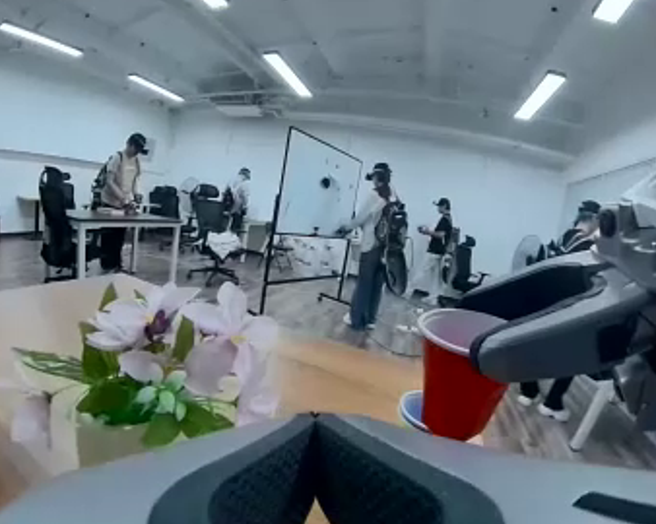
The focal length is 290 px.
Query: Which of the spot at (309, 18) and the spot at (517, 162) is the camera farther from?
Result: The spot at (517, 162).
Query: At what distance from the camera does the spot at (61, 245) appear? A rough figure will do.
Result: 1.9 meters.
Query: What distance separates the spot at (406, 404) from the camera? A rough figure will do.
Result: 0.3 meters.
